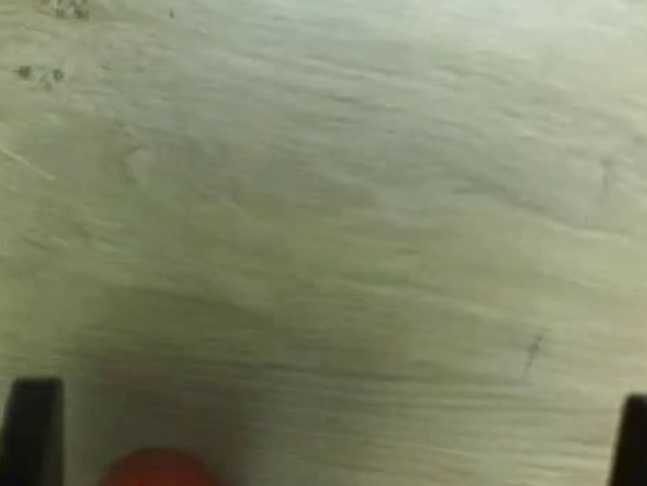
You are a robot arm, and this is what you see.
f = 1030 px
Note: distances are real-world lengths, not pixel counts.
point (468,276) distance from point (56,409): 25.1 cm
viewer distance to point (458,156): 37.0 cm
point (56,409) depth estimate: 14.5 cm
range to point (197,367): 38.3 cm
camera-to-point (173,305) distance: 37.7 cm
